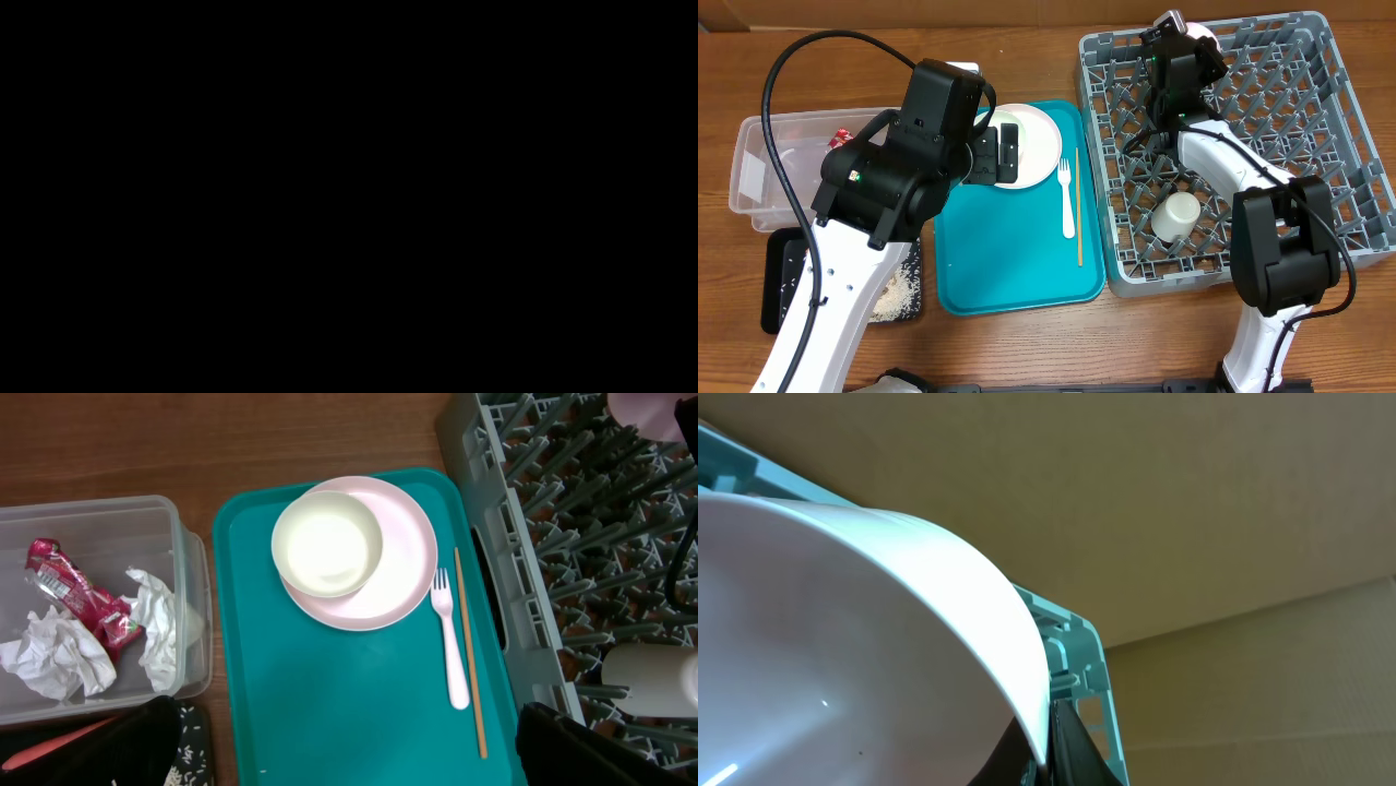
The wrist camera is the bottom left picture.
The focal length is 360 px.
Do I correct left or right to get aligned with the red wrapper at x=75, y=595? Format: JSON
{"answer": "left"}
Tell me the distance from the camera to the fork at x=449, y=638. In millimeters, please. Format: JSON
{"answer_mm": 402}
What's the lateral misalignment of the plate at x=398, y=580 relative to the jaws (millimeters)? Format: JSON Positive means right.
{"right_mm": 57}
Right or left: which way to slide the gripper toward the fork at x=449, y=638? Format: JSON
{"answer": "right"}
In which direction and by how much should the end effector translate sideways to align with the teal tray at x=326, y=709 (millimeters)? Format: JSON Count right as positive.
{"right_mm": -26}
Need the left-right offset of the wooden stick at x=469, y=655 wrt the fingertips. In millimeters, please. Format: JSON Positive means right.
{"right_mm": 137}
